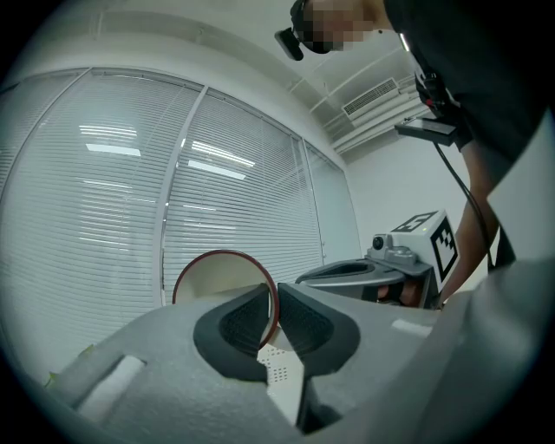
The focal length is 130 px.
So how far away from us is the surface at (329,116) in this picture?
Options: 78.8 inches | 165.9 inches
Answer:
78.8 inches
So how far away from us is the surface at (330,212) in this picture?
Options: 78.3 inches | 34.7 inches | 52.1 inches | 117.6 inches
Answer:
52.1 inches
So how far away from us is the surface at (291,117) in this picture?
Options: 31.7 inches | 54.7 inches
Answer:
54.7 inches
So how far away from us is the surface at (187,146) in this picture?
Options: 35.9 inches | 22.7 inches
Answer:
22.7 inches
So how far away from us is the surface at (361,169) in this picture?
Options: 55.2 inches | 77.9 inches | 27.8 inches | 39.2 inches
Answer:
77.9 inches
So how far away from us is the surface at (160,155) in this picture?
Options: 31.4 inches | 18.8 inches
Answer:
18.8 inches
